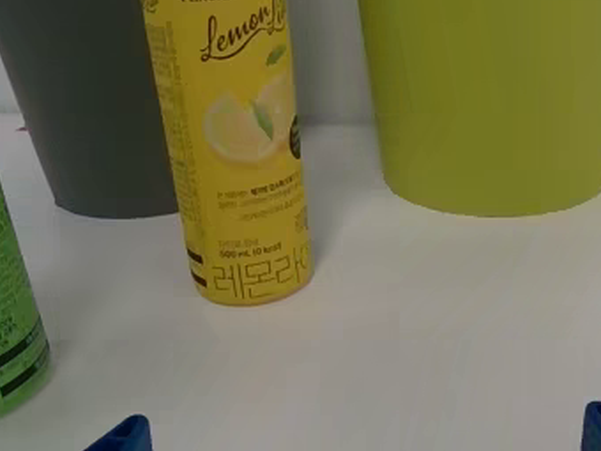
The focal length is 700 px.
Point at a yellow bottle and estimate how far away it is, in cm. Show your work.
Location: (216, 23)
Edges: (157, 84), (290, 61)
Size in pixels = sqrt((290 - 157)^2 + (84 - 61)^2) = 135 px
True size ≈ 6.0 cm
Distance from the camera = focal length * true size / size in pixels = 700 * 6.0 / 135 = 31.1 cm
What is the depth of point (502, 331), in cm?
32.1
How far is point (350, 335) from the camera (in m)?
0.324
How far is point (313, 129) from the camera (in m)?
0.615
